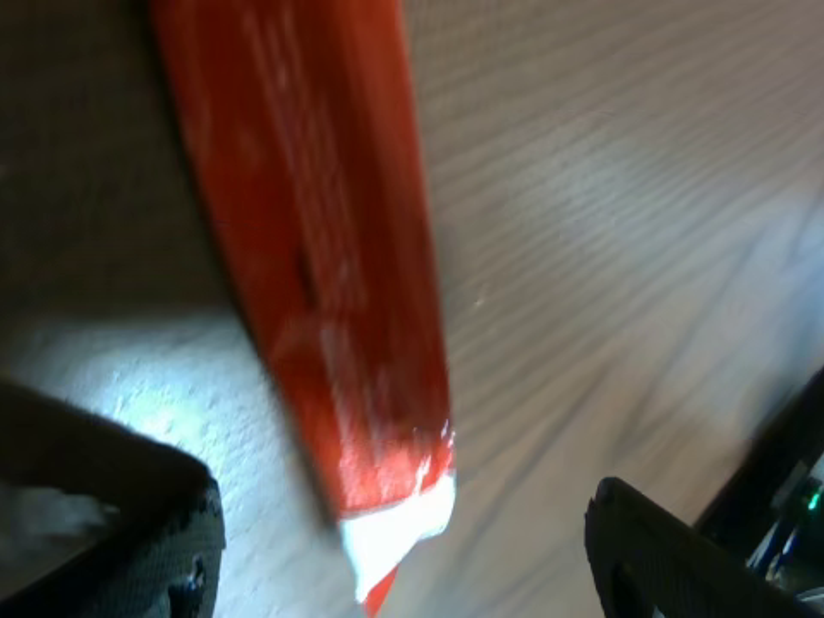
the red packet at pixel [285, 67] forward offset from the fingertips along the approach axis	0.7 cm
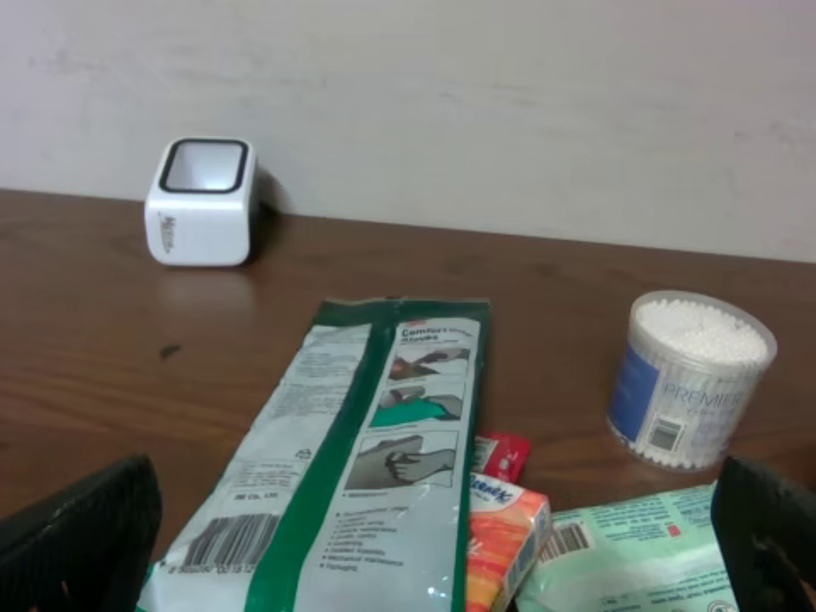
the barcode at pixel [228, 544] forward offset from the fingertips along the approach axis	9.2 cm
